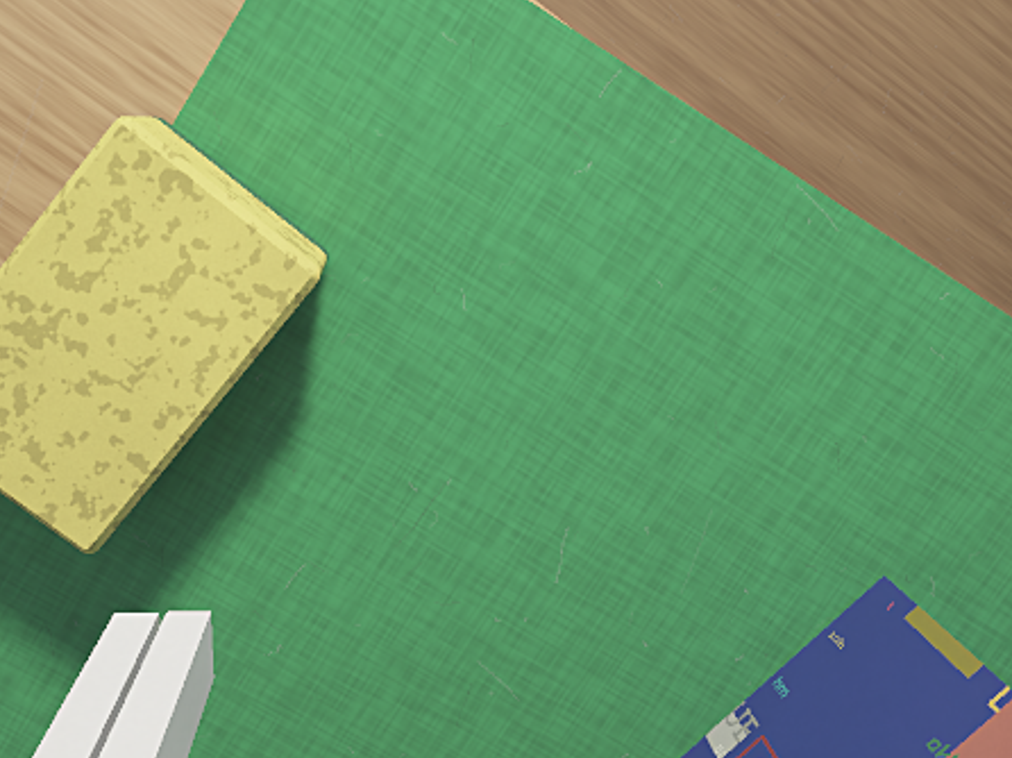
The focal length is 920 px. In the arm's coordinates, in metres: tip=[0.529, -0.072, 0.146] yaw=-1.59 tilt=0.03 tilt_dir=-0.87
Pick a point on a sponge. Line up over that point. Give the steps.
Sponge: pixel (112, 330)
Spot straight below the gripper: (278, 374)
Offset right in the picture: about -0.032 m
Offset up in the picture: about 0.020 m
Picture right, in the arm's axes = (cos(yaw), sin(yaw)) = (cos(-1.59), sin(-1.59)) = (-0.019, -1.000)
Picture up, in the arm's axes = (-sin(yaw), cos(yaw)) = (1.000, -0.019)
Move = offset right * picture right + offset up * picture up = -0.032 * (-0.019, -1.000) + 0.020 * (1.000, -0.019) = (0.021, 0.032) m
New position = tip + move = (0.529, -0.072) + (0.021, 0.032) = (0.550, -0.040) m
Length of the move = sqrt(0.021^2 + 0.032^2) = 0.038 m
Already lined up (within 0.02 m)? 0.038 >= 0.02, so no
